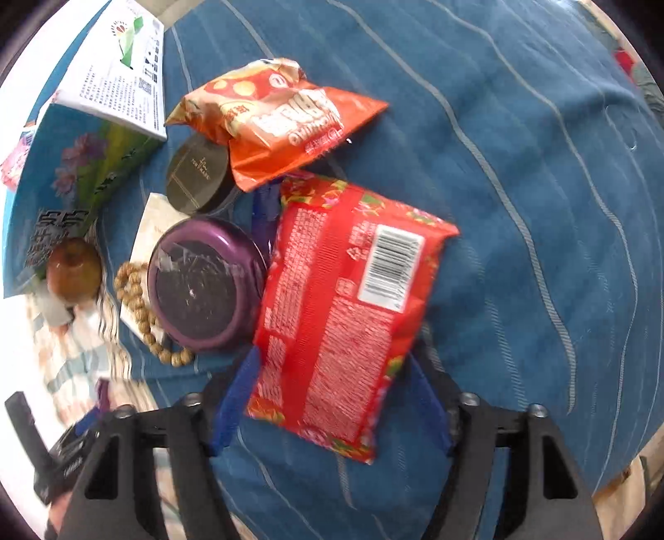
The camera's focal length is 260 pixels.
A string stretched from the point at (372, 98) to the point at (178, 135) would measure 5 in.
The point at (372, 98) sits 4 in from the camera.
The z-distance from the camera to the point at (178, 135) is 5 in.
